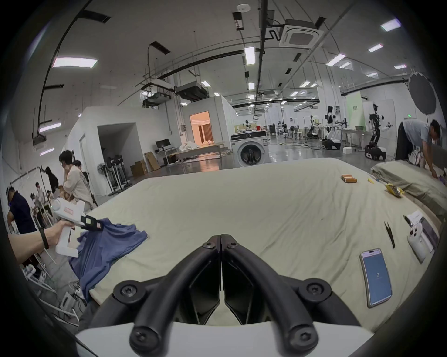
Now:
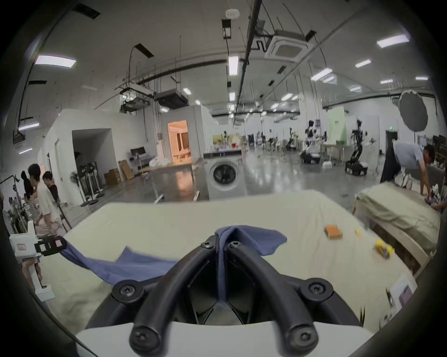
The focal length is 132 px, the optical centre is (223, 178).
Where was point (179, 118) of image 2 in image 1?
[200, 110]
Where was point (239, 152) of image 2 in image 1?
[264, 133]
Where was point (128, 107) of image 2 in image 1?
[150, 102]
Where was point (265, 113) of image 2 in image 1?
[284, 102]
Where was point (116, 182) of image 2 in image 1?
[143, 173]
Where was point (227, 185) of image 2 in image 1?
[253, 165]
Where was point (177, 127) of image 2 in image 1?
[199, 120]
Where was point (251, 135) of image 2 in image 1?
[272, 125]
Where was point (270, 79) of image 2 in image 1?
[287, 67]
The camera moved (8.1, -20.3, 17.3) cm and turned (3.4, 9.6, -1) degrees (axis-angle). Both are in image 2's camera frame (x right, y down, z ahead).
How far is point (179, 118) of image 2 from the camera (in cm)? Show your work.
Match in image 1: (200, 110)
Lens distortion: too large to triangulate
Depth by eye ≈ 630.3 cm
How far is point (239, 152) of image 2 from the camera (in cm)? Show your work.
Match in image 1: (264, 133)
Lens distortion: small
Without the rotation = (264, 133) rotated by (-3.4, -9.6, 1) degrees = (241, 144)
Disparity in y = 144 - 152 = -8 px, too small to triangulate
Depth by eye ≈ 191.8 cm
